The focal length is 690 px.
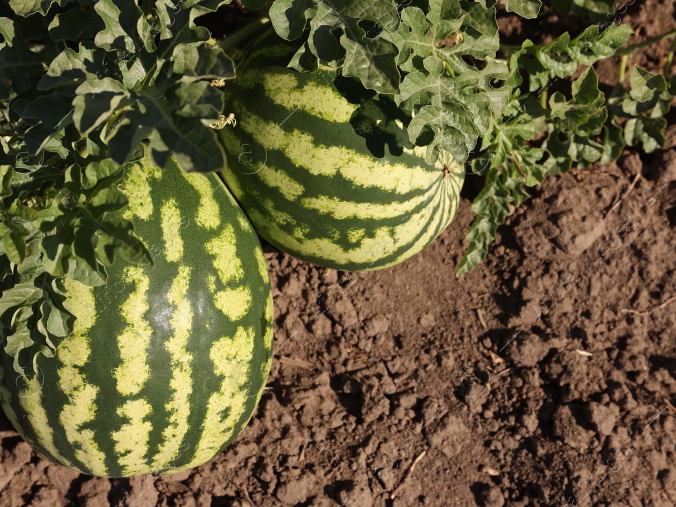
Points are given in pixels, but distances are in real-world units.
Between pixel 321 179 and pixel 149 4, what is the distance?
84 cm

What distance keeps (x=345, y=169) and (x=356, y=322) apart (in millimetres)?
1078

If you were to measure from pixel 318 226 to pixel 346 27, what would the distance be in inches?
31.3

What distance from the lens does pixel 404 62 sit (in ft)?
8.09

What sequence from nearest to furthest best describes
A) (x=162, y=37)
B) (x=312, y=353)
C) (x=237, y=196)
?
(x=162, y=37), (x=237, y=196), (x=312, y=353)

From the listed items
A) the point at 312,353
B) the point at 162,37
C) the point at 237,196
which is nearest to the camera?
the point at 162,37

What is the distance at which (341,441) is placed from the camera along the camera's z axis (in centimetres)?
326

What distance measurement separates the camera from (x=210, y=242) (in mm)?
2560

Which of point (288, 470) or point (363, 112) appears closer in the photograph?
point (363, 112)

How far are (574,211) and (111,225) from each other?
236 centimetres

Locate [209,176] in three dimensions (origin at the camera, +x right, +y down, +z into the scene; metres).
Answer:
(-0.49, -0.30, 2.70)

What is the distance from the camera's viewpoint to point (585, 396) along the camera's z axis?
3305 mm

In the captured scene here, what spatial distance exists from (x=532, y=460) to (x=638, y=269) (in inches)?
44.2

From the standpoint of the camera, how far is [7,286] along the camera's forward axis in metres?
2.56

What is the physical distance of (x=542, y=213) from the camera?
3.53 m

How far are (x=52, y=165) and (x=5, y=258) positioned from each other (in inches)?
14.3

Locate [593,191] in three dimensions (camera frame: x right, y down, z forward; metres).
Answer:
(1.33, -0.32, 3.56)

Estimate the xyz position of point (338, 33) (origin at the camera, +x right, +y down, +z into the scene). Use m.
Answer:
(0.00, -0.72, 2.30)

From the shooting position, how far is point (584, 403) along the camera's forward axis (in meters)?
3.30

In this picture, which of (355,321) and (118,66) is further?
(355,321)

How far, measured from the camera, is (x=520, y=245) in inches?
138

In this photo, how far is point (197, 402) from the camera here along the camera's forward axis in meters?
2.59

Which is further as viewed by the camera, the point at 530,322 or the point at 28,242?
the point at 530,322
